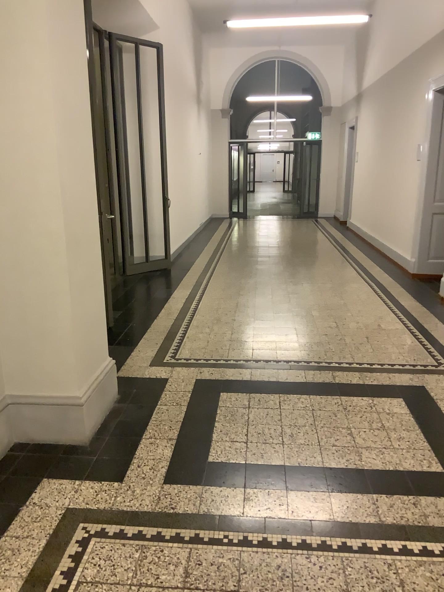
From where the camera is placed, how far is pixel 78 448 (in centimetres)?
270

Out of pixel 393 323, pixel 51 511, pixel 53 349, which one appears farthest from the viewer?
pixel 393 323

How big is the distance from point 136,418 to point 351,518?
1407 mm

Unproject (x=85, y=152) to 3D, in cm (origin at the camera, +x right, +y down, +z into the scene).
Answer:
(-76, -77, 276)

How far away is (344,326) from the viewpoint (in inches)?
182

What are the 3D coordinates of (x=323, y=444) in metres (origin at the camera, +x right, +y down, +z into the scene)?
(0.57, 0.86, 2.73)

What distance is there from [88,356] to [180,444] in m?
0.76

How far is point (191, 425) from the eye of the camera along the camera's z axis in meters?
2.95

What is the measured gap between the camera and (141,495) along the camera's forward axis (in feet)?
7.59

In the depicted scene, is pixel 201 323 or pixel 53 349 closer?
pixel 53 349

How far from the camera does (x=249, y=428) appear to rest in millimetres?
2918

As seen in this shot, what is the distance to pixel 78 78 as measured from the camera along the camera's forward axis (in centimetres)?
266

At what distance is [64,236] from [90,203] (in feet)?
1.21

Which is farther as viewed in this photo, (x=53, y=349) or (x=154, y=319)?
(x=154, y=319)

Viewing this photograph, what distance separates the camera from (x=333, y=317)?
192 inches

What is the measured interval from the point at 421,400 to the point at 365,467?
90 cm

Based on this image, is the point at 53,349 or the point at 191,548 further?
the point at 53,349

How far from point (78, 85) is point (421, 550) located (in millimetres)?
2751

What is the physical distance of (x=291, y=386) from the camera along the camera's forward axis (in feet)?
11.4

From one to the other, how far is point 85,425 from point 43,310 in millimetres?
702

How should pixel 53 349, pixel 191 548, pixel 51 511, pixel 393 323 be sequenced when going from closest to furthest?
pixel 191 548
pixel 51 511
pixel 53 349
pixel 393 323

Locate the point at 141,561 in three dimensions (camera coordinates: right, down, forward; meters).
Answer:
(-0.31, 1.07, 1.93)

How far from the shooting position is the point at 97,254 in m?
2.94
